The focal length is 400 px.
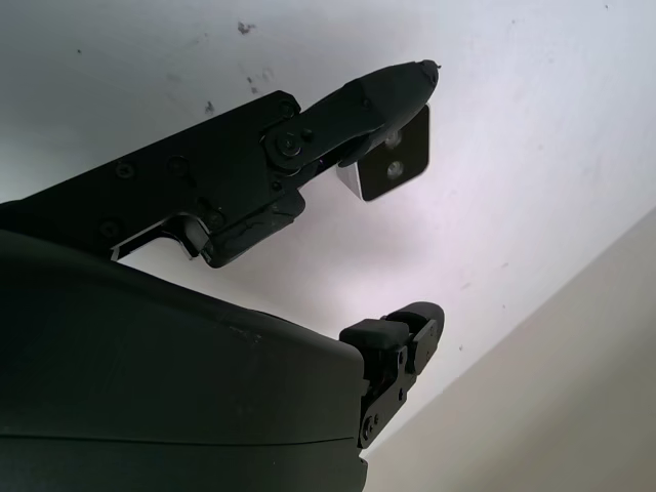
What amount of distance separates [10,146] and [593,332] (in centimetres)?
62.5

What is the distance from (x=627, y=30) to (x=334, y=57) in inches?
8.66

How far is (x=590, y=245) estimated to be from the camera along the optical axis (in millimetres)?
481

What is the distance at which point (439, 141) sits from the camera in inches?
9.37

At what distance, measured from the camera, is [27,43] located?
124mm

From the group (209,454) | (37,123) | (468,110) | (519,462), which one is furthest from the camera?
(519,462)

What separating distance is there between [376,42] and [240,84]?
0.064m

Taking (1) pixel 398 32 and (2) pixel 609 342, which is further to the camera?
(2) pixel 609 342

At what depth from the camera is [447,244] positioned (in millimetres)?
319

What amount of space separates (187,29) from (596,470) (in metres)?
0.660

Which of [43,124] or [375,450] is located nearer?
[43,124]

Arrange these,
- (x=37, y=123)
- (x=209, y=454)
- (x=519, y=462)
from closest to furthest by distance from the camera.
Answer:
(x=209, y=454) → (x=37, y=123) → (x=519, y=462)

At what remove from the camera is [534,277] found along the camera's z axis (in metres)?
0.454

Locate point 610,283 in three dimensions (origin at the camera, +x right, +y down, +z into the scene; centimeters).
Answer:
(36.1, 4.8, 52.7)

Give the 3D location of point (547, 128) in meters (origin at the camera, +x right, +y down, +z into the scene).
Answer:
(0.151, -0.085, 0.285)

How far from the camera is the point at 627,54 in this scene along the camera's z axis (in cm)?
28.0

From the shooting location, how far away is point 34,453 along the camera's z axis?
0.046 metres

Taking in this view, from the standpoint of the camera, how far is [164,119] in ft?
0.518

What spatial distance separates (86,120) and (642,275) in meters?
0.634

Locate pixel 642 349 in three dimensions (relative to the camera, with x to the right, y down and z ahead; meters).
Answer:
(0.416, 0.139, 0.543)

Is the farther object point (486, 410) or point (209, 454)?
point (486, 410)

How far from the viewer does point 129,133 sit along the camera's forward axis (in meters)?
0.155

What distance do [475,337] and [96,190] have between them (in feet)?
1.572
